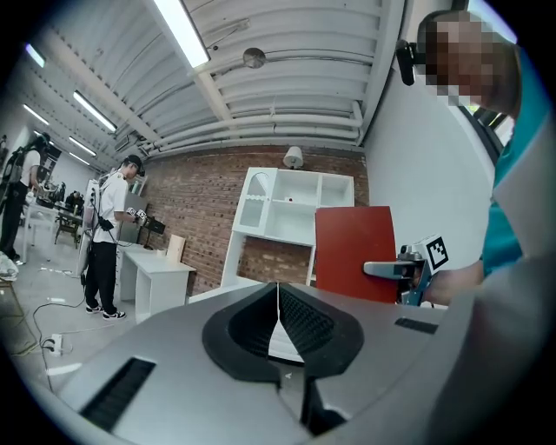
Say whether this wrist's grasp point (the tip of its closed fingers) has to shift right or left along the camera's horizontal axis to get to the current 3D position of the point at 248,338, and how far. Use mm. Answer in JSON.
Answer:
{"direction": "left", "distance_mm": 24}

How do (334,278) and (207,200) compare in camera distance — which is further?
(207,200)

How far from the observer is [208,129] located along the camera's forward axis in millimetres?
1483

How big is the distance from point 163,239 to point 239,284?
4.756 feet

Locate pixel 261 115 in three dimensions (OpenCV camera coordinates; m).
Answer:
(-0.220, -1.526, 1.600)

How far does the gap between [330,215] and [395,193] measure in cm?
104.7

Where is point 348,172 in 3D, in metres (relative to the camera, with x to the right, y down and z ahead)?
(0.875, -0.585, 1.439)

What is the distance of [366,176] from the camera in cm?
138.9

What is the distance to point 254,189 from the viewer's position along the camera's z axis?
120.0cm

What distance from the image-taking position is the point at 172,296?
1053mm

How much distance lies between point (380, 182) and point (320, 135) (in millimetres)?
930

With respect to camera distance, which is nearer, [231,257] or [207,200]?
[231,257]

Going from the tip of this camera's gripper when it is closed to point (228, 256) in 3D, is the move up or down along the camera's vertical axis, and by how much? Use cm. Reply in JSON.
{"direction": "down", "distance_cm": 26.8}

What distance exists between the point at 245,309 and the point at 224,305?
0.013 m

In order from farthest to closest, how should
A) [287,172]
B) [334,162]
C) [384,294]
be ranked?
[334,162], [287,172], [384,294]

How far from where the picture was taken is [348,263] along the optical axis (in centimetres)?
22.9

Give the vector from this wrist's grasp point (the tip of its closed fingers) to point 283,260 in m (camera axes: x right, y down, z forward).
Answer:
(0.058, 0.353, 1.189)

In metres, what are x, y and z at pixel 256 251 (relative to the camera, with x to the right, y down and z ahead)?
(-0.217, 0.332, 1.364)

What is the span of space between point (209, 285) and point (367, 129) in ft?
9.088

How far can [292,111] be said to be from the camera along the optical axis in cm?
148.4

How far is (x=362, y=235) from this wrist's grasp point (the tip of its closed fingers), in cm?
20.6

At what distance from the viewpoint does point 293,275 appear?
1.248m

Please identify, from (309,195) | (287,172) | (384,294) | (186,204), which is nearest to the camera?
(384,294)

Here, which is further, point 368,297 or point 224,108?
point 224,108

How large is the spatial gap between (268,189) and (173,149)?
223.7 cm

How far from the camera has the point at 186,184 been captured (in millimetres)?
1812

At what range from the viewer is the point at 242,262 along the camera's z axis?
1362 millimetres
